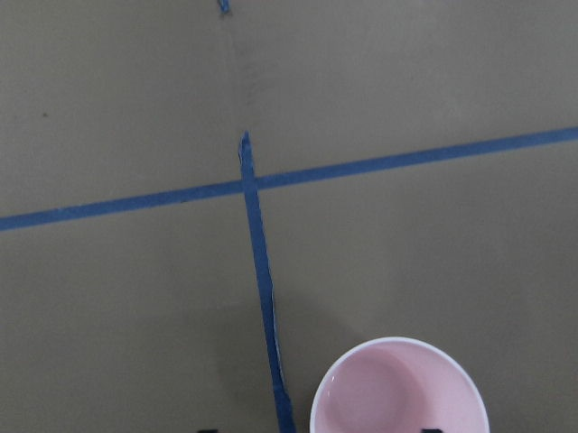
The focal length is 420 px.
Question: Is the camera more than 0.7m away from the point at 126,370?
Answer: no

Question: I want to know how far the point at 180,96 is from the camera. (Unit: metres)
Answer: 0.314

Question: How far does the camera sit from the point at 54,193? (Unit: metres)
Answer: 0.296

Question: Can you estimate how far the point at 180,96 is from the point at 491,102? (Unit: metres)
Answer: 0.232

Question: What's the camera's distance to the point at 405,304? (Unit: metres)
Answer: 0.276

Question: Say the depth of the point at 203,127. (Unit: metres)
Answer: 0.308

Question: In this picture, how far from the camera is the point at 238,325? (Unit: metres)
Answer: 0.273

